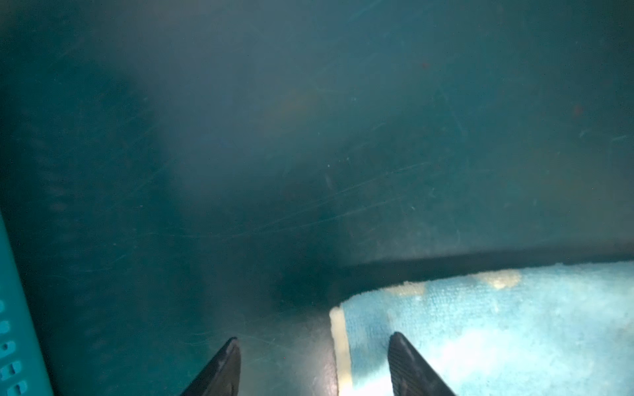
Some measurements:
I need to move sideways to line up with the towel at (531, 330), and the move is 106 mm to the right.
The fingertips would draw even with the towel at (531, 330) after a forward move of 9 mm.
